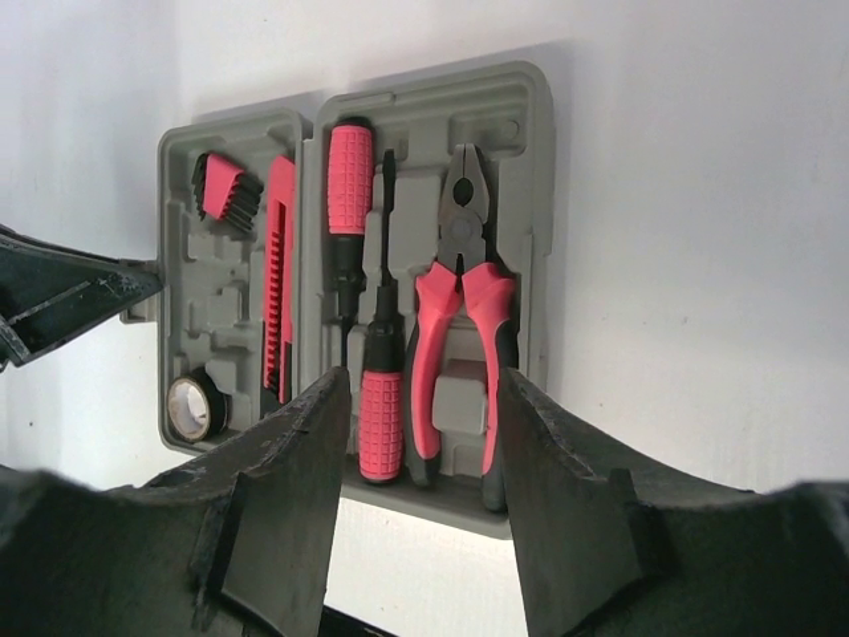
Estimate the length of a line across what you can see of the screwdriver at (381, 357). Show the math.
Actual size ~ 16.0 cm
Edge pixels: (379, 482), (385, 153)
Apparent size = sqrt((385 - 379)**2 + (482 - 153)**2) = 329 px
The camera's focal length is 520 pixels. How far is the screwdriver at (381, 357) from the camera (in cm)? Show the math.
Distance = focal length * actual size / apparent size = 520 * 16.0 / 329 = 25.3 cm
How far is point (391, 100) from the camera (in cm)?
24.3
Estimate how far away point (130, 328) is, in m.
0.387
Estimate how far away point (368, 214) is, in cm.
25.7
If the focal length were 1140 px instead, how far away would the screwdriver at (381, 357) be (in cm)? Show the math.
Distance = focal length * actual size / apparent size = 1140 * 16.0 / 329 = 55.4 cm
